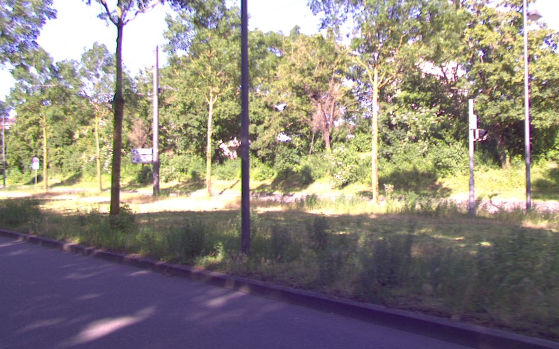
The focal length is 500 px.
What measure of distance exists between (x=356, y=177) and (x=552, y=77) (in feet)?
42.3

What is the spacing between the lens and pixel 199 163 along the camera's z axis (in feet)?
148

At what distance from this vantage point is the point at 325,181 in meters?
33.0

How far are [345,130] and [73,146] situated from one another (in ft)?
142

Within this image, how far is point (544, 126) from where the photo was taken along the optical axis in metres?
21.6

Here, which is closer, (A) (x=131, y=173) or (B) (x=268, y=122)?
(B) (x=268, y=122)

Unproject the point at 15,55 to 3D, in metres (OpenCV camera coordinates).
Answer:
(-9.66, -4.30, 19.40)

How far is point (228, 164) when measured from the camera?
4223 centimetres

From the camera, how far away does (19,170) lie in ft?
264

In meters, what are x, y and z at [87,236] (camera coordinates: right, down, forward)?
(-4.00, 1.26, 10.98)

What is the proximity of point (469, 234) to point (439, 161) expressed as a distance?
1783 centimetres

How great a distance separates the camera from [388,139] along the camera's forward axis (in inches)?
1469

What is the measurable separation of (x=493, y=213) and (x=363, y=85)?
24909mm

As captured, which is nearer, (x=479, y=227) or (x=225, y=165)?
(x=479, y=227)

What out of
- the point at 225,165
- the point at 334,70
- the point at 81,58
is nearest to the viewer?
the point at 81,58

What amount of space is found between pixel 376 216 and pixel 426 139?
16.6 metres

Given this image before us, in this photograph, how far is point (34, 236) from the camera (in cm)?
1163

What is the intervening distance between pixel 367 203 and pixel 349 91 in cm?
1751

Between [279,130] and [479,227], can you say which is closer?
[479,227]

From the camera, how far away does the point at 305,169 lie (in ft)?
113

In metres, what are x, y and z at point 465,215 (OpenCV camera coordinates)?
(5.34, 1.14, 13.76)

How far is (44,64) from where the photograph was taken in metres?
37.5

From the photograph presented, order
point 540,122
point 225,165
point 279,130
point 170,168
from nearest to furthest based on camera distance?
point 540,122 → point 279,130 → point 225,165 → point 170,168
